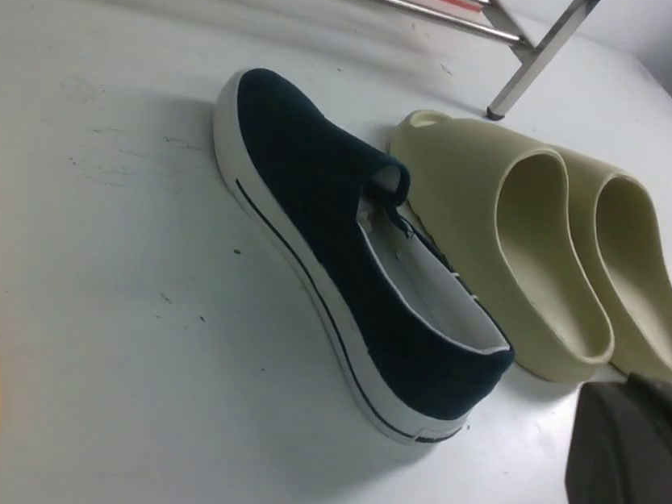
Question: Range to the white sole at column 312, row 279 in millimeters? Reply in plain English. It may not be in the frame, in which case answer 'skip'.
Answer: Depth: 405 millimeters.

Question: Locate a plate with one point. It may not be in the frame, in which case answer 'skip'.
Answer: skip

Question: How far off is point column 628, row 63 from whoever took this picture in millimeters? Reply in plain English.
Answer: It's roughly 1100 millimeters from the lens.

